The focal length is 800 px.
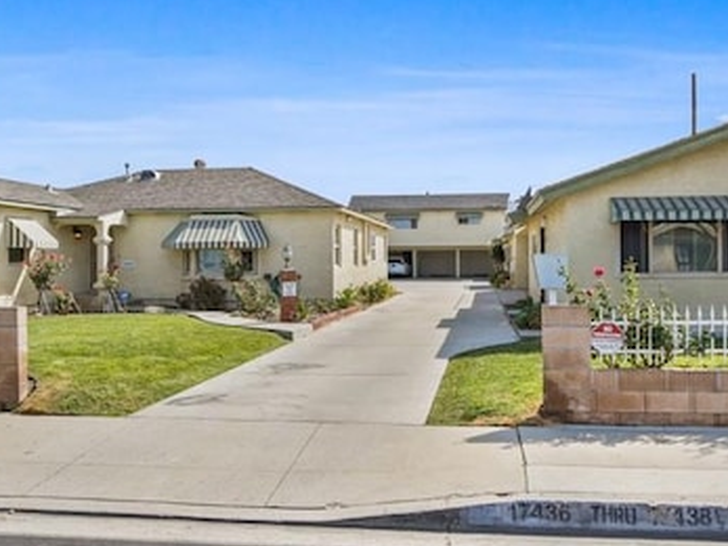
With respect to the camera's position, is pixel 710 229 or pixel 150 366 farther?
pixel 710 229

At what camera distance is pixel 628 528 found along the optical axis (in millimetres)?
5339

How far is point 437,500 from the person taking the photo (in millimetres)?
5688

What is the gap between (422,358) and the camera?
1300 centimetres

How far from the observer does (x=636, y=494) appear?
5.61 m

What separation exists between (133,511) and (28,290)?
60.8ft

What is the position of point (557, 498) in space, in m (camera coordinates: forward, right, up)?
(5.55, 1.35, -1.58)

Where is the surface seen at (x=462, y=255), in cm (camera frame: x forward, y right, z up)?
(5552, 694, 124)

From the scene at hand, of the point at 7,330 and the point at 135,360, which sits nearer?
the point at 7,330

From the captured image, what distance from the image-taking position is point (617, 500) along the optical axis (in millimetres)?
5467

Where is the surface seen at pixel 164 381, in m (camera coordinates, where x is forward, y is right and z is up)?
(10.51, -2.56, -1.40)

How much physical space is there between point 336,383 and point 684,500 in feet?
19.0

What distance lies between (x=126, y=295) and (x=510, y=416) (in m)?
17.0

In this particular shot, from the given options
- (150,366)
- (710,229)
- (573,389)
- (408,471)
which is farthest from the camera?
(710,229)

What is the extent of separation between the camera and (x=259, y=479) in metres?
6.39

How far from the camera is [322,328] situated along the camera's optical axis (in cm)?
1799

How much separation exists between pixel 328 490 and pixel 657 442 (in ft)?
10.1

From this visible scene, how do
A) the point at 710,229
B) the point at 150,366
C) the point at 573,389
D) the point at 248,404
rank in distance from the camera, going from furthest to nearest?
the point at 710,229 > the point at 150,366 > the point at 248,404 > the point at 573,389

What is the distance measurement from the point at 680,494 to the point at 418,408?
11.9 ft

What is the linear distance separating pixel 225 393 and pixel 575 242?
26.4 ft

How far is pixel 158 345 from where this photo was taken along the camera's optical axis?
43.9ft

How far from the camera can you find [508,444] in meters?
7.12

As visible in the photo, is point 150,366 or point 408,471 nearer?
point 408,471
